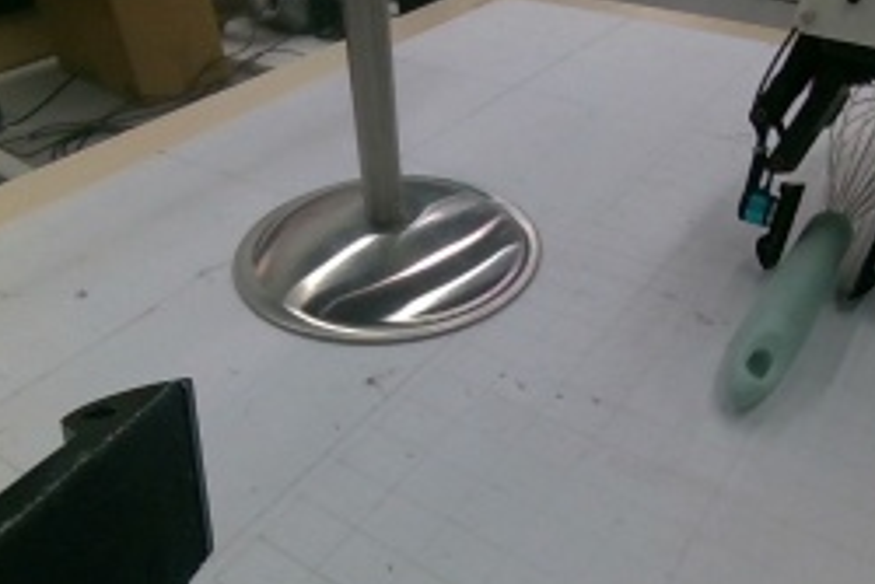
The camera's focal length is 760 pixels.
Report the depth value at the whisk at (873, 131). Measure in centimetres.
Estimated at 48.1 centimetres.
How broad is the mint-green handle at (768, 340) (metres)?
About 0.022 metres across.
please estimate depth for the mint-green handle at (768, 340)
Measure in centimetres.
Estimated at 29.1 centimetres.
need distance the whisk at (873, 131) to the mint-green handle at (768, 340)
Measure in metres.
Roughly 0.273 metres.
